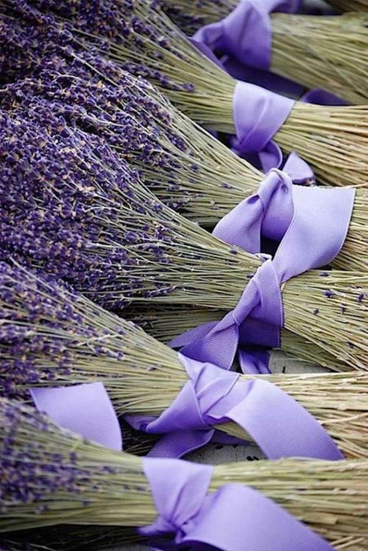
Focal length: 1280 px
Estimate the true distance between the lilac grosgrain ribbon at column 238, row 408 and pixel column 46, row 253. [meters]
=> ~0.180 meters
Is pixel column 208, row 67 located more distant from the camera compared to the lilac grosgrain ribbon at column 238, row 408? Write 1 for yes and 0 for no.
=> 1
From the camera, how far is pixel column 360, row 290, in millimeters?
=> ~982 millimeters
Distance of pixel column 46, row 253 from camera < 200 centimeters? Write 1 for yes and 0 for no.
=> 1
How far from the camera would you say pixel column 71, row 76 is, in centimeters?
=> ~100.8 centimeters
